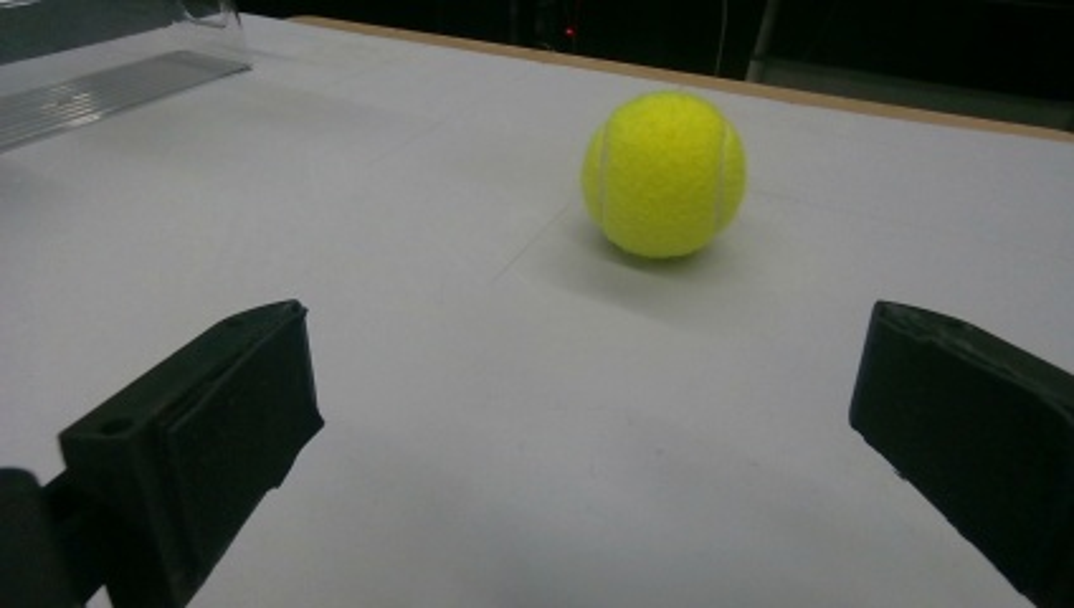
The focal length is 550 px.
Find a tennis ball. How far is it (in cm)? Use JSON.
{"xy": [664, 158], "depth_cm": 19.5}
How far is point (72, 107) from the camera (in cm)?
35.4
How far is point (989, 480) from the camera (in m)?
0.070
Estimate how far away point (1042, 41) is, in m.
1.171
